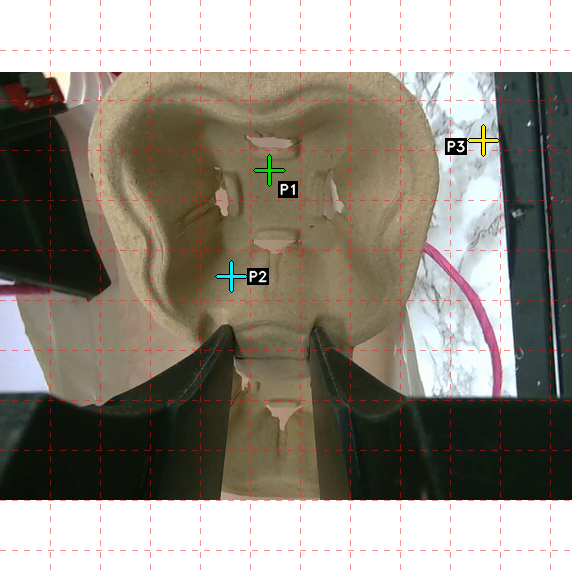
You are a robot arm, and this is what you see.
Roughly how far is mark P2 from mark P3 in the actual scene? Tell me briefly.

32.3 centimetres or so.

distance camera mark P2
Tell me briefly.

Somewhere near 14.9 centimetres.

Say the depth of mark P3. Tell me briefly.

34.1 centimetres.

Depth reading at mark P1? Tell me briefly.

Somewhere near 13.5 centimetres.

